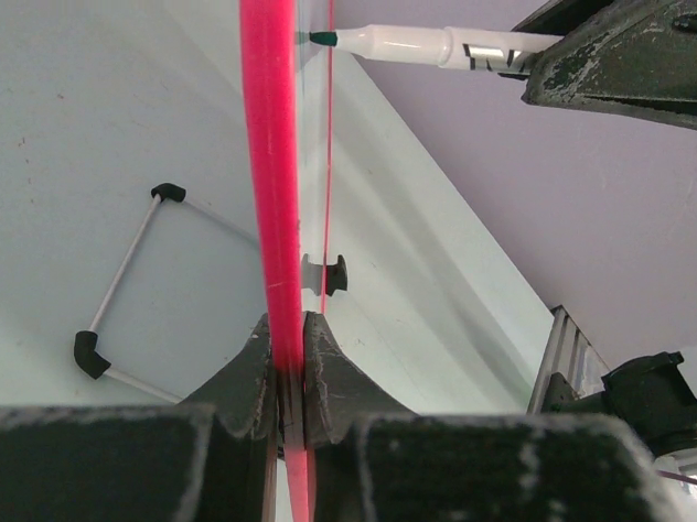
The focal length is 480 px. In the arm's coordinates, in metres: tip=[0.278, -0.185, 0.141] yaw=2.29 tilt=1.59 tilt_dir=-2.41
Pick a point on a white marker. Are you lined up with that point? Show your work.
White marker: pixel (453, 49)
Where the gripper would land if it went straight down: (125, 456)
Error right in the image ≈ -0.009 m (as if seen from straight overhead; perspective puts the point's pixel right of the landing spot)
Error up in the image ≈ 0.037 m
Image right, in the arm's axes = (cos(yaw), sin(yaw)) = (cos(2.29), sin(2.29)) = (-0.659, 0.752)
Image up, in the arm's axes = (-sin(yaw), cos(yaw)) = (-0.752, -0.659)
Move = error right · image right + error up · image up = -0.009 · (-0.659, 0.752) + 0.037 · (-0.752, -0.659) = (-0.022, -0.031) m
New position = tip + move = (0.278, -0.185) + (-0.022, -0.031) = (0.256, -0.216) m
Length of the move = √((-0.022)² + (-0.031)²) = 0.038 m
Lined up (within 0.02 m)? 0.038 ≥ 0.02, so no
